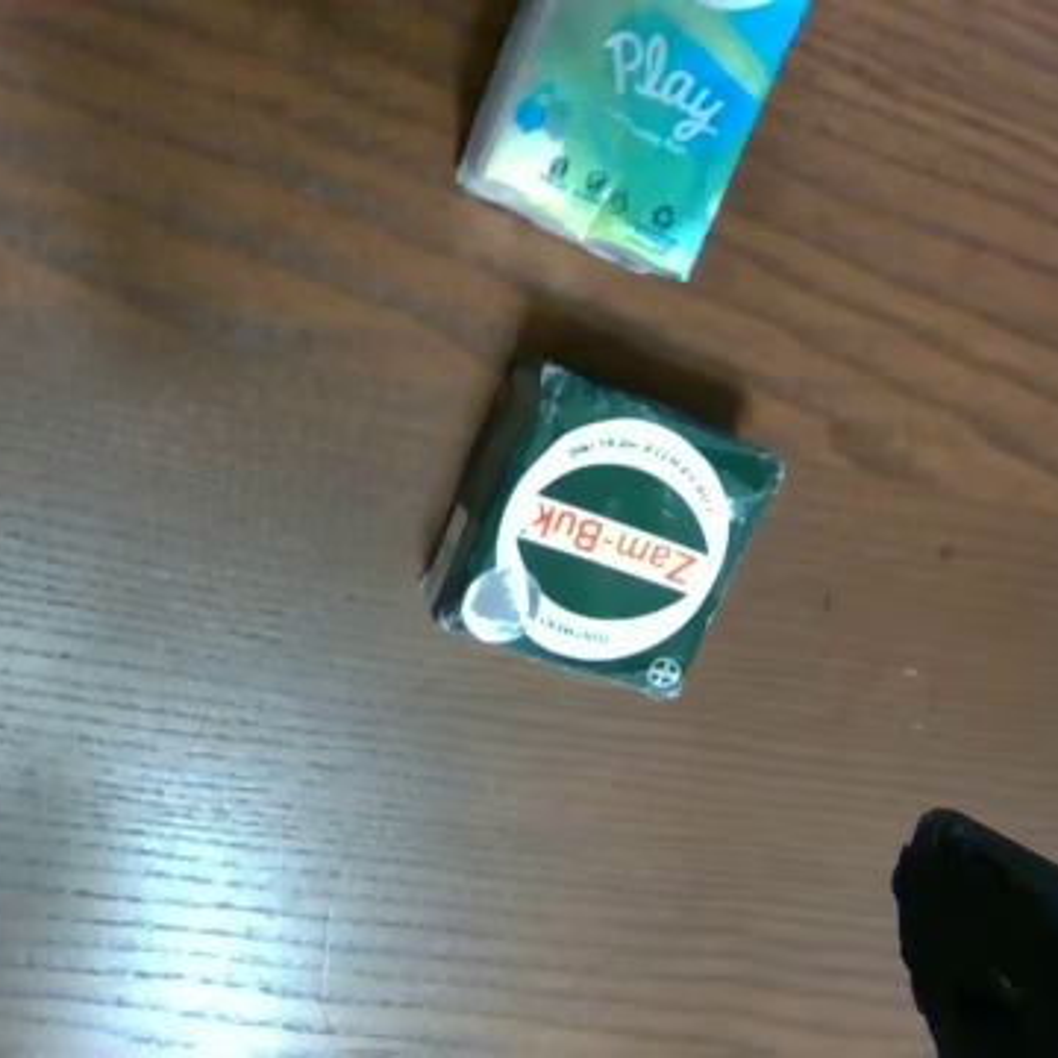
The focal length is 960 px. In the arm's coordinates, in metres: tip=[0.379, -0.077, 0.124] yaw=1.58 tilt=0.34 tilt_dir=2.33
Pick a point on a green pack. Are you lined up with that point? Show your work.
Green pack: pixel (615, 495)
Spot straight below the gripper: (280, 553)
Offset right in the image ~ 0.068 m
Offset up in the image ~ 0.016 m
Image right, in the arm's axes = (cos(yaw), sin(yaw)) = (cos(1.58), sin(1.58)) = (-0.009, 1.000)
Image up, in the arm's axes = (-sin(yaw), cos(yaw)) = (-1.000, -0.009)
Move = offset right * image right + offset up * image up = 0.068 * (-0.009, 1.000) + 0.016 * (-1.000, -0.009) = (-0.017, 0.068) m
Target = tip + move = (0.379, -0.077) + (-0.017, 0.068) = (0.362, -0.009) m
Distance to move = sqrt((-0.017)**2 + 0.068**2) = 0.070 m
Lined up (within 0.02 m)? 0.070 >= 0.02, so no
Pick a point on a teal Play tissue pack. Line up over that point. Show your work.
Teal Play tissue pack: pixel (630, 89)
Spot straight below the gripper: (280, 553)
Offset right in the image ~ 0.065 m
Offset up in the image ~ 0.096 m
Image right, in the arm's axes = (cos(yaw), sin(yaw)) = (cos(1.58), sin(1.58)) = (-0.009, 1.000)
Image up, in the arm's axes = (-sin(yaw), cos(yaw)) = (-1.000, -0.009)
Move = offset right * image right + offset up * image up = 0.065 * (-0.009, 1.000) + 0.096 * (-1.000, -0.009) = (-0.097, 0.064) m
Target = tip + move = (0.379, -0.077) + (-0.097, 0.064) = (0.282, -0.013) m
Distance to move = sqrt((-0.097)**2 + 0.064**2) = 0.116 m
Already lined up (within 0.02 m)? 0.116 >= 0.02, so no
